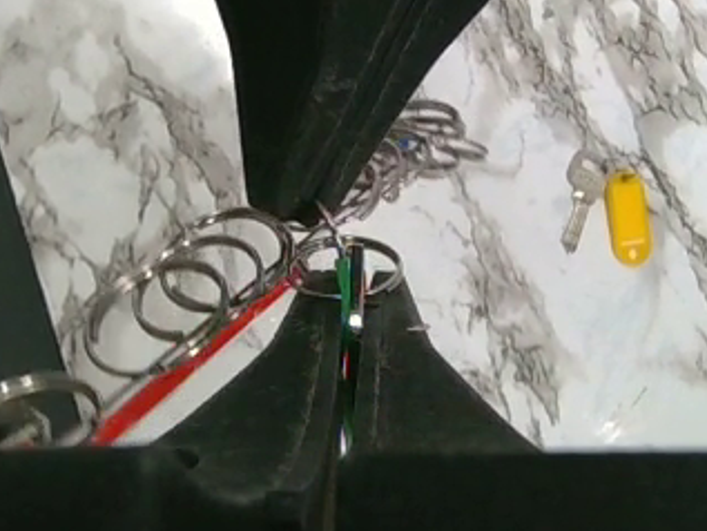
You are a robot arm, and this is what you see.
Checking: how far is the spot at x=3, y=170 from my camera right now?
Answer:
It's about 15.2 inches away.
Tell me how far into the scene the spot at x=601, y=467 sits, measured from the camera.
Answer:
Roughly 1.3 inches from the viewpoint.
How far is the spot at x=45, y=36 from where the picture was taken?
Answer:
Roughly 15.3 inches from the viewpoint.
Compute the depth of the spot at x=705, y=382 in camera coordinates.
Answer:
Its depth is about 18.0 inches.
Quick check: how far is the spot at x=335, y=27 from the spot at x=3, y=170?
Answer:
Close to 12.3 inches.
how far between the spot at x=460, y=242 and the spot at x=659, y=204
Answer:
About 4.5 inches.
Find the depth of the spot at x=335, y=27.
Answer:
Around 4.4 inches.
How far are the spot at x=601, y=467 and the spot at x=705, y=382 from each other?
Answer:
Approximately 18.1 inches.
